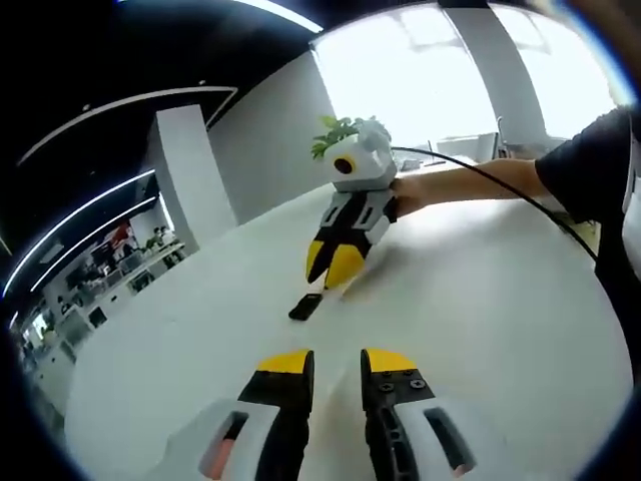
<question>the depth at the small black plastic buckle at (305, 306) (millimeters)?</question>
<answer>Roughly 218 mm from the viewpoint.</answer>
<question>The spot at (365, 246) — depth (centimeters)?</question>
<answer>It's about 21.9 cm away.</answer>
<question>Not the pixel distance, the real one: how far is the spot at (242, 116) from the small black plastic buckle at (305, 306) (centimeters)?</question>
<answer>Just about 325.1 cm.</answer>
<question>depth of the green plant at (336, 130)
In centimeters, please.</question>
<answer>That's 84.7 cm.</answer>
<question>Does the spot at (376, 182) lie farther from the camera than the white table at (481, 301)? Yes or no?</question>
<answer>Yes.</answer>
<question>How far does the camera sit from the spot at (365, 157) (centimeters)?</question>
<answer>22.1 cm from the camera.</answer>
